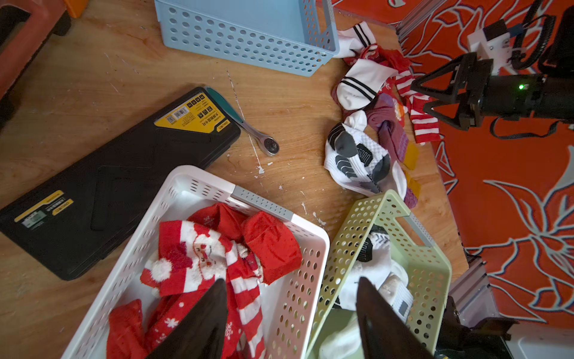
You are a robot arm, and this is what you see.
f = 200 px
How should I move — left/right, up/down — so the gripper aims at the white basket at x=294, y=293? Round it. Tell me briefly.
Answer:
Adjust 1cm right and 18cm down.
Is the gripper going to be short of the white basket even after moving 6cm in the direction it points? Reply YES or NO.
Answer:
YES
